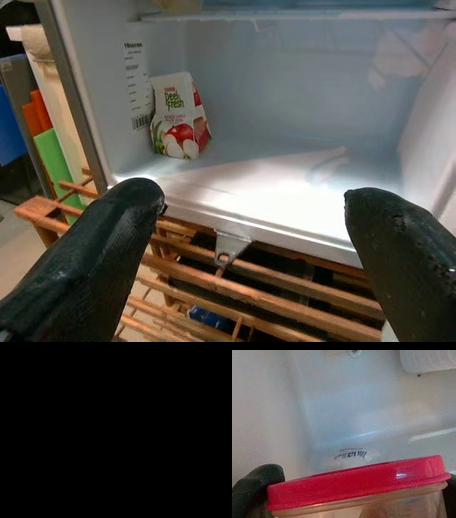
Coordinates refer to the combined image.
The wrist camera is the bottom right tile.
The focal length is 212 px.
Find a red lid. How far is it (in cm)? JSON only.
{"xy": [359, 482], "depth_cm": 6.2}
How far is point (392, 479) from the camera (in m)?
0.06
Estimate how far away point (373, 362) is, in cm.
29.0
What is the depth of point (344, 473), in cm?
6.3
